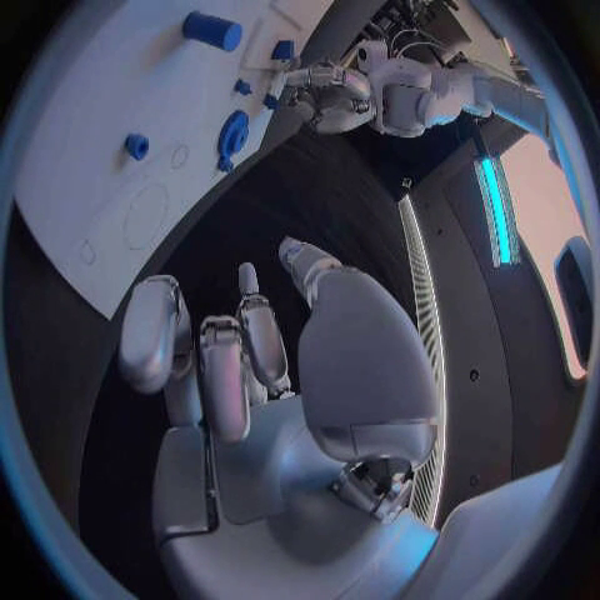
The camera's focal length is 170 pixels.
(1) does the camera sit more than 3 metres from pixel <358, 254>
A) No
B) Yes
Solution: A
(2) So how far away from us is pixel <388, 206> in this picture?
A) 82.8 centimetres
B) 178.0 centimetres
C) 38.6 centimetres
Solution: B
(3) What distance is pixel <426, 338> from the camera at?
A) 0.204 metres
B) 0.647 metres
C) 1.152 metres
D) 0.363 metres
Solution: C
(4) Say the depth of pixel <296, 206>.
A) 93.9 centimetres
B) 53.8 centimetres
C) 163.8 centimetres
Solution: A
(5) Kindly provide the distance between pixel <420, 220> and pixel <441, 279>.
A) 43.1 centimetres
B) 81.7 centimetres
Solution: B
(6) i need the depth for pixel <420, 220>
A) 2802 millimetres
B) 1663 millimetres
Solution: B
